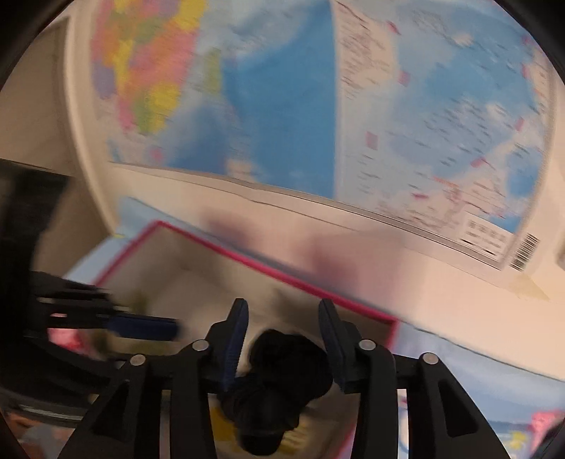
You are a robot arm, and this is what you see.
Estimate the distance from the camera to the spot at (x=209, y=81). No need to be exact.
132mm.
Estimate the distance from the camera to the spot at (x=279, y=264). No need to be exact.
227mm.
Estimate the distance from the camera to the spot at (x=415, y=227). No need to be exact.
118mm.
Estimate the distance from the camera to the spot at (x=356, y=343). No need to be exact.
78mm.
Estimate the distance from the camera to the spot at (x=151, y=132). No need to be exact.
226mm.
Estimate the distance from the camera to the spot at (x=334, y=267). No need to be exact.
180mm.
Please give distance of the spot at (x=313, y=240) from the spot at (x=209, y=81). No need to be exact.
161mm.
